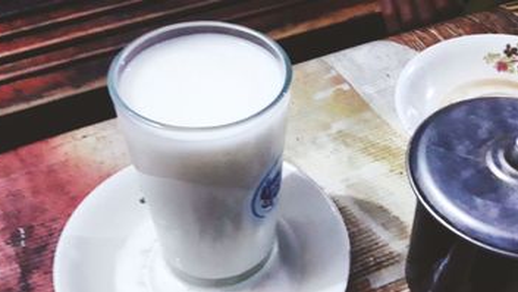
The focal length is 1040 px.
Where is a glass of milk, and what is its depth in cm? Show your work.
Location: (206, 143)
Edge pixels: (191, 22), (223, 283)
Span in pixels = √((223 − 191)² + (283 − 22)²) = 263 px
Actual span ≈ 11.7 cm
Distance from the camera = focal length × actual span / span in pixels = 1040 × 11.7 / 263 = 46.3 cm
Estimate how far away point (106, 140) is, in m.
0.58
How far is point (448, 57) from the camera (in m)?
0.60
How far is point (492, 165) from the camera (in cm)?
45.1
